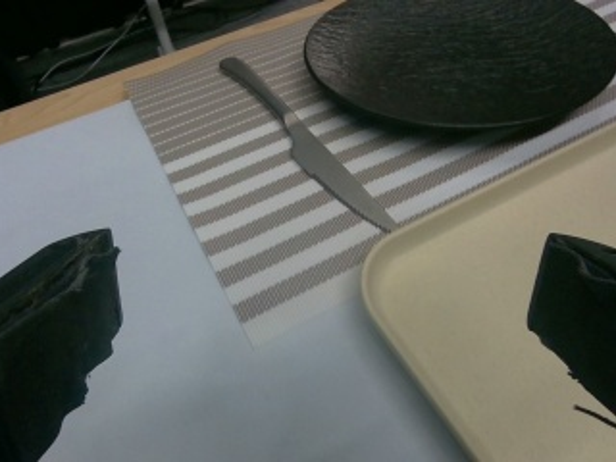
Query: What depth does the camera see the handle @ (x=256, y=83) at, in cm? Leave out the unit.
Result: 32.3
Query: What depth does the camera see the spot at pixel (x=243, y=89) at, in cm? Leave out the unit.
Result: 32.9
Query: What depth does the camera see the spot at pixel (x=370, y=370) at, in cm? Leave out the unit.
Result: 17.9
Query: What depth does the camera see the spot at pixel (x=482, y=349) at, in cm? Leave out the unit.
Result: 17.9
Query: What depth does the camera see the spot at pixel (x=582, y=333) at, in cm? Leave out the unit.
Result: 7.2
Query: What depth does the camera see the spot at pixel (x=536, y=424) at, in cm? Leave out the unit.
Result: 15.9
